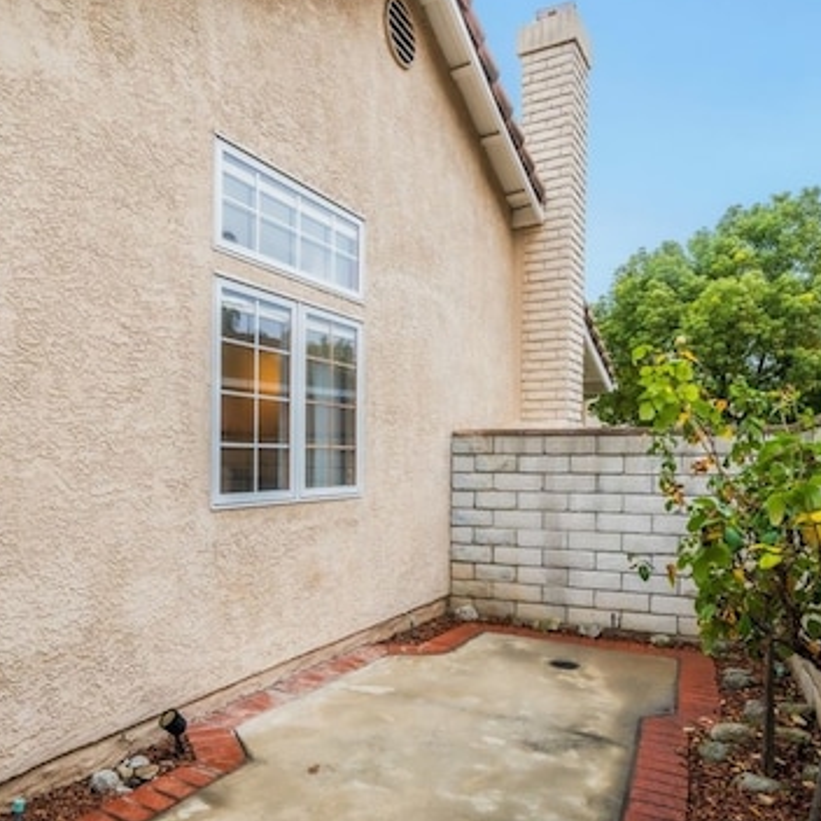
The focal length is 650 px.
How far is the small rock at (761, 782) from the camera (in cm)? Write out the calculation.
Opposite edges: (736, 779), (780, 789)
Physical size ≈ 22.5 cm
Size in the image = √((780 − 736)² + (789 − 779)²) = 45 px
Distance from the camera = focal length × physical size / size in the image = 650 × 22.5 / 45 = 325.0 cm
